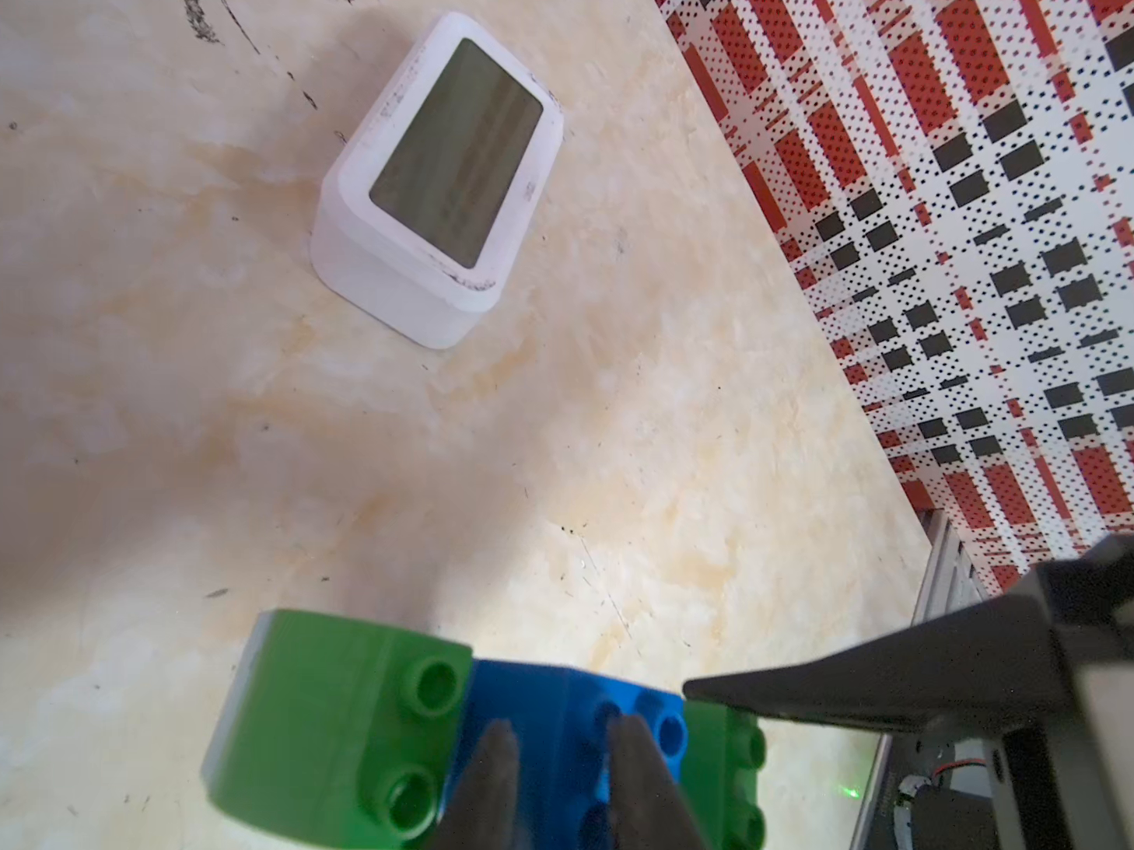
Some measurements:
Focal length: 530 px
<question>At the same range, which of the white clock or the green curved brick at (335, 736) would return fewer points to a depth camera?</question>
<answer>the green curved brick</answer>
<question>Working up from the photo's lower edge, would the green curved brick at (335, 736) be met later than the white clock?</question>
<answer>no</answer>
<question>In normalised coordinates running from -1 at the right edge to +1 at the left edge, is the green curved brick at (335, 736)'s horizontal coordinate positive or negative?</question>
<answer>positive</answer>
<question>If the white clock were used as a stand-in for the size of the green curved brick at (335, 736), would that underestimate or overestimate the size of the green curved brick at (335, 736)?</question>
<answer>overestimate</answer>
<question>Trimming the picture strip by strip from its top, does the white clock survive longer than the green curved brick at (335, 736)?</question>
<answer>no</answer>
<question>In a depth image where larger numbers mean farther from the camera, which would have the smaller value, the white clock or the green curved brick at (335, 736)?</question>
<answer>the green curved brick</answer>
